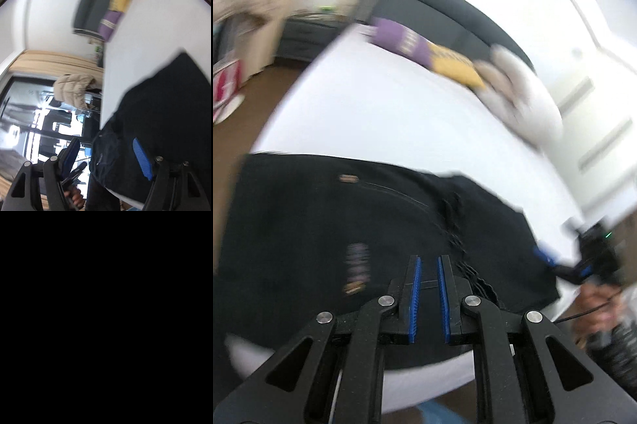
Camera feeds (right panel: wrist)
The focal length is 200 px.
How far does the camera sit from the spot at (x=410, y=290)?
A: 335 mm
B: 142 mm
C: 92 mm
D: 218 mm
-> C
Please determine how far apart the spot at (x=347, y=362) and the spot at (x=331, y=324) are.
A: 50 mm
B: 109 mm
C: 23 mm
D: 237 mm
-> C
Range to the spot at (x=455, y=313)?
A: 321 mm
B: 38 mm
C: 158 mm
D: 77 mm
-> D
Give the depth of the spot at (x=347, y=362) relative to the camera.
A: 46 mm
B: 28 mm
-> A
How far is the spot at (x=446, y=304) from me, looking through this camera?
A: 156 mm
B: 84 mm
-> B
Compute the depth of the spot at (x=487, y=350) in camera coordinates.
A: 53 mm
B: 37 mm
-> A
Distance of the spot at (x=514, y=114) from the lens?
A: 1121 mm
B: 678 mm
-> A
